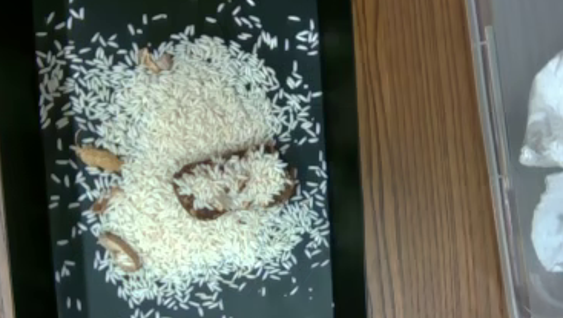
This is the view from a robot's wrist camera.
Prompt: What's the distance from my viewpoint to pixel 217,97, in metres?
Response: Maybe 0.299m.

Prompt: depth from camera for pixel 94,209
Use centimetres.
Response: Approximately 28.8cm.

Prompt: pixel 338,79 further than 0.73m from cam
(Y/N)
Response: N

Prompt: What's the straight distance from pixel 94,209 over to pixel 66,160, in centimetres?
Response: I get 3.3cm.

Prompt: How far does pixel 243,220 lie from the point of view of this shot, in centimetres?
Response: Looks like 29.9cm.

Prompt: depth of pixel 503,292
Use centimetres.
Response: Depth: 32.8cm.

